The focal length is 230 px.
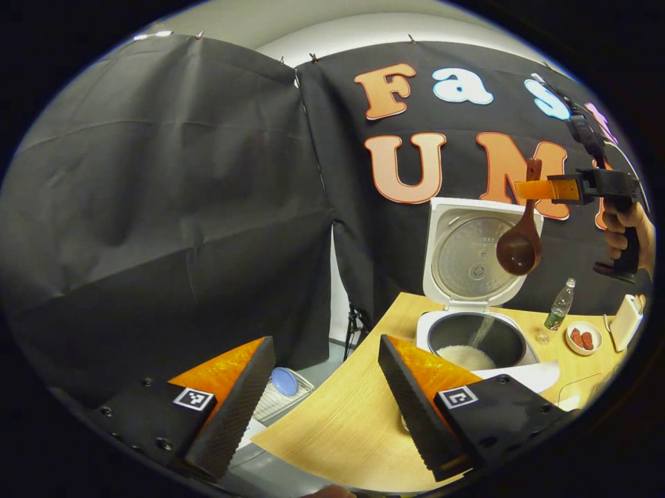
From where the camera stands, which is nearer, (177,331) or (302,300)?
(177,331)

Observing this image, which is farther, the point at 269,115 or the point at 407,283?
the point at 407,283

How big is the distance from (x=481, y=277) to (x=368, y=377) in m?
0.346

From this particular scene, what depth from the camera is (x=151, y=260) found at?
15.56 inches

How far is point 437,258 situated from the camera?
0.402 metres

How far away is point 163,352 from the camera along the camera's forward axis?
0.412 m

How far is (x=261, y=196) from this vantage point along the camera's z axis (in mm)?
716

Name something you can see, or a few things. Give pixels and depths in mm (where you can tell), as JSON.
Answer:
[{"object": "open rice cooker", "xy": [476, 325], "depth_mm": 385}, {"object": "wooden spoon", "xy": [519, 239]}, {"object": "desk", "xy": [348, 422]}]

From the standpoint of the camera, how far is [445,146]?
0.660 m

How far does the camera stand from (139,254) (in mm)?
369

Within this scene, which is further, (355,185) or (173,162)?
(355,185)

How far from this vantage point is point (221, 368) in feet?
0.300

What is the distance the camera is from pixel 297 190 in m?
0.887

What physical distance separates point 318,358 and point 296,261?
31.55 inches

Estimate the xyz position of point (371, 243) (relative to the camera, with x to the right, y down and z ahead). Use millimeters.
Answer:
(198, -34, 1104)

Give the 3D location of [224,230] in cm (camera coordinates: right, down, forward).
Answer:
(-31.2, -6.2, 58.7)

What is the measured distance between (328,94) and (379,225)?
84.3cm

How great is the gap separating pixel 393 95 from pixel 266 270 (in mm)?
970
